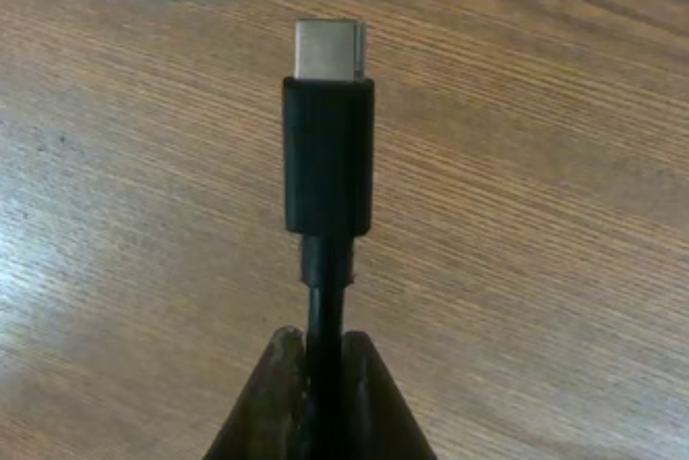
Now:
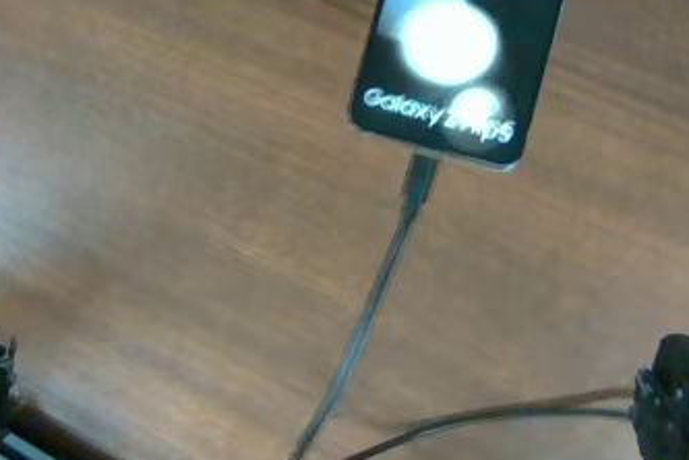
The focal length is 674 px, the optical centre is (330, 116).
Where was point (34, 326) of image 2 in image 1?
out of view
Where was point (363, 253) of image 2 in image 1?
[561, 416]
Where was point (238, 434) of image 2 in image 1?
out of view
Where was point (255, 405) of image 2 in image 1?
out of view
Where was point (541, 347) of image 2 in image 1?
out of view
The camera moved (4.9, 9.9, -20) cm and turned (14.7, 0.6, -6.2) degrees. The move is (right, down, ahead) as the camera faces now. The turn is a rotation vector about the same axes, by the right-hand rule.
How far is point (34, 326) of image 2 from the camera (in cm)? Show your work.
Match in image 1: out of view, so can't triangulate
Depth by eye ≈ 43.6 cm
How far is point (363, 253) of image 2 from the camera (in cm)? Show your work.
Match in image 1: (561, 416)
Lens distortion: small
With the camera's turn undone = (561, 416) rotated by (-14.7, -0.6, 6.2) degrees = (543, 683)
Disparity in y = 683 - 253 = 430 px
Pixels from centre = 683 - 116 = 567 px
Depth = (focal length · move down - pixels from centre · move ahead) / disparity = (674 · 9.9 - 567 · (-20)) / 430 = (6672.6 - (-11340)) / 430 = 18012.6 / 430 = 41.9 cm
